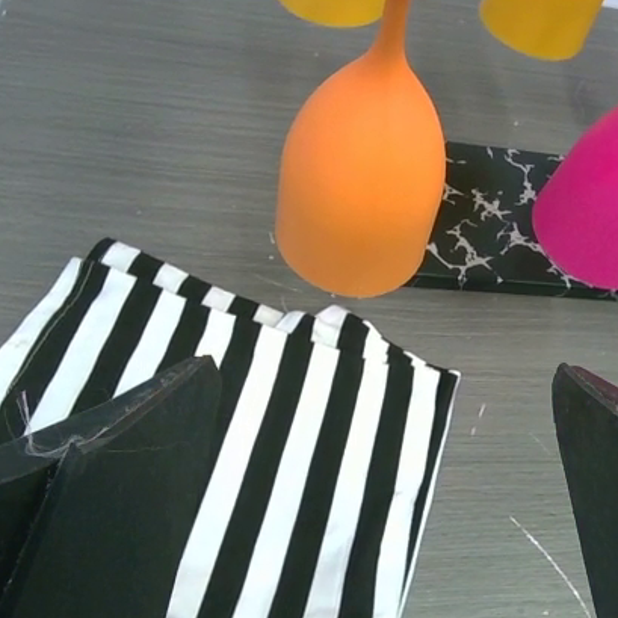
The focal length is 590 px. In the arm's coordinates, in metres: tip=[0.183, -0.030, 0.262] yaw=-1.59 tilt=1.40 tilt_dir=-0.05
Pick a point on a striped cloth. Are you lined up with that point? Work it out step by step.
Striped cloth: pixel (299, 556)
Where the gripper would land if it went straight down: (311, 528)
Gap right in the image: about -0.006 m
Gap up in the image: about -0.016 m
Image right, in the arm's axes = (cos(yaw), sin(yaw)) = (cos(-1.59), sin(-1.59)) = (-0.019, -1.000)
Image up, in the arm's axes = (-sin(yaw), cos(yaw)) = (1.000, -0.019)
Move = gap right * image right + gap up * image up = -0.006 * (-0.019, -1.000) + (-0.016) * (1.000, -0.019) = (-0.016, 0.006) m
Target = tip + move = (0.183, -0.030) + (-0.016, 0.006) = (0.167, -0.024) m
Length of the move = sqrt((-0.016)^2 + 0.006^2) = 0.017 m
Lined up (within 0.02 m)? 0.017 < 0.02, so yes
